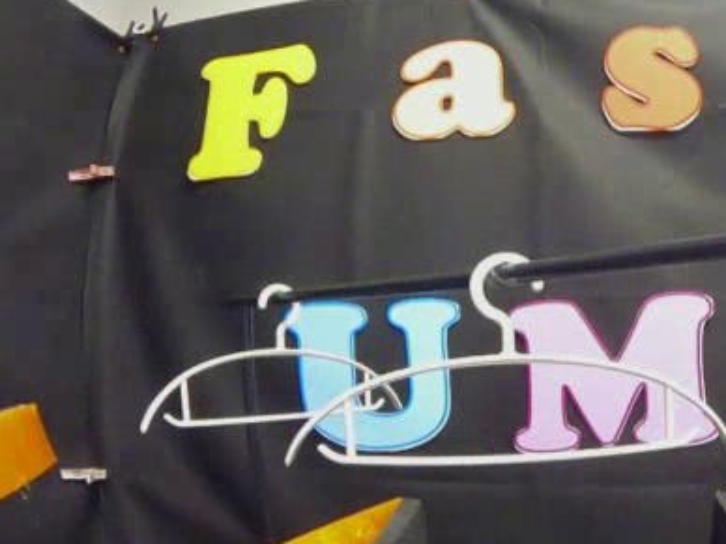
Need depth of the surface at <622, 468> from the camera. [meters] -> 0.808 meters from the camera.
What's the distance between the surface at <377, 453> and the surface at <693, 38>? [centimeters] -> They're about 99.3 centimeters apart.
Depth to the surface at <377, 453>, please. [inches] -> Estimated at 37.2 inches.
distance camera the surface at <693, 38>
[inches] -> It's 34.5 inches away.
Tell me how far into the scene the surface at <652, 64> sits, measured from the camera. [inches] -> Estimated at 35.2 inches.
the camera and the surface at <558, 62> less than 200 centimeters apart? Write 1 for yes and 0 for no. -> 1
